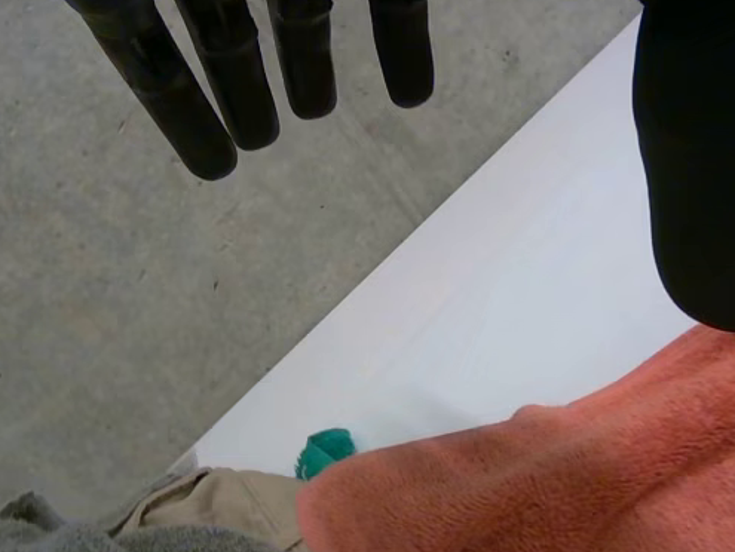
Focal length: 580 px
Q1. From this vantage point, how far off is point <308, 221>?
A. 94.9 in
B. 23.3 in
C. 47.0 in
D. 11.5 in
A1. B. 23.3 in

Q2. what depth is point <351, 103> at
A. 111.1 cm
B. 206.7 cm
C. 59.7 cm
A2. C. 59.7 cm

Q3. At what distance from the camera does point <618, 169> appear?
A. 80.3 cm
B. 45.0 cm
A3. B. 45.0 cm

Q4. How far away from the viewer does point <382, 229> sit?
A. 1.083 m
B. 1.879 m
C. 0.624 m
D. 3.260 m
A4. C. 0.624 m

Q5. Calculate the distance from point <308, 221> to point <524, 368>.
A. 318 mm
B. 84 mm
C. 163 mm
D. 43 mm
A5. A. 318 mm

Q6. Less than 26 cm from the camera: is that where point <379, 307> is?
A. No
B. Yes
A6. A. No

